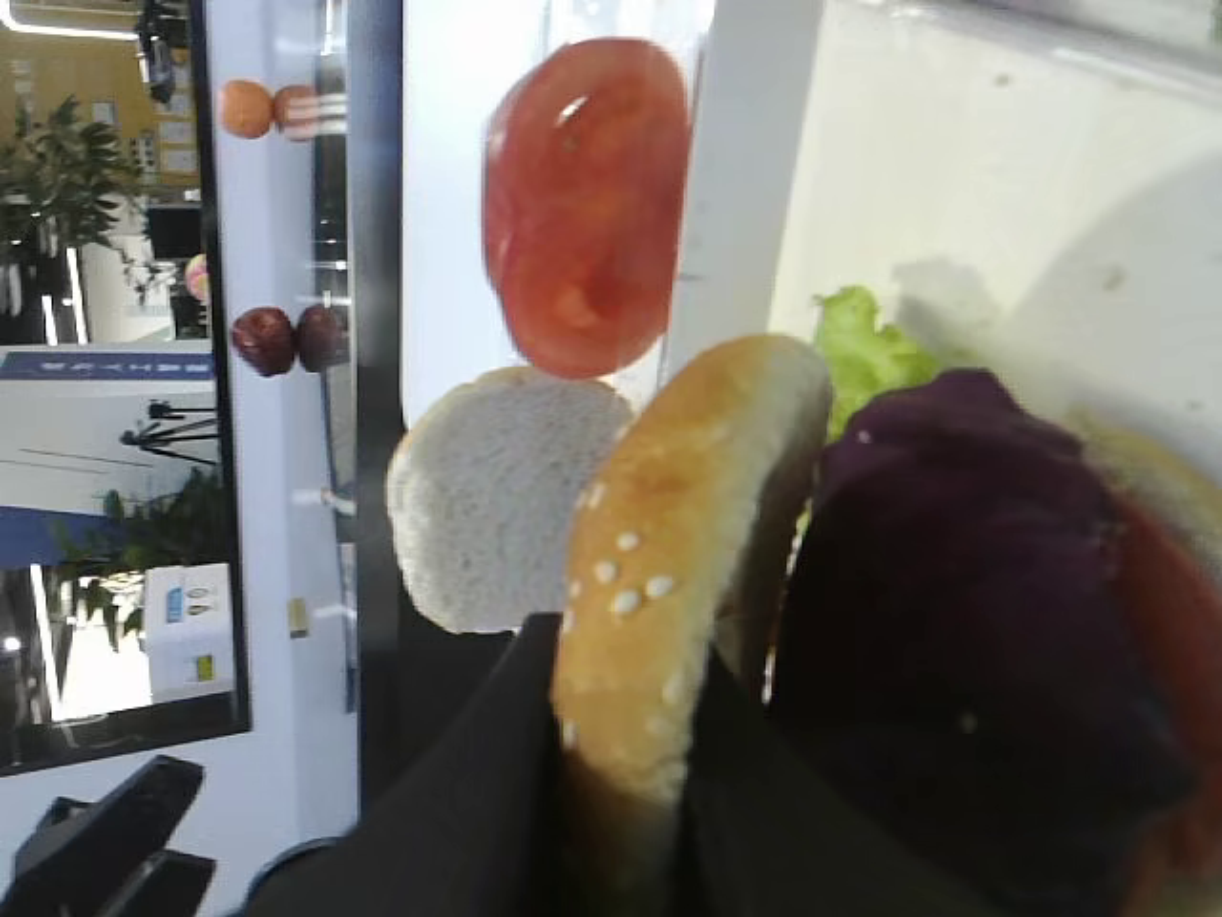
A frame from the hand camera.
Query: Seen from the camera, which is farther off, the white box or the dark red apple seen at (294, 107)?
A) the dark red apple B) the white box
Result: B
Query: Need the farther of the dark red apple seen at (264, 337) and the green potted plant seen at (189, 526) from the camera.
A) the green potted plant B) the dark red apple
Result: A
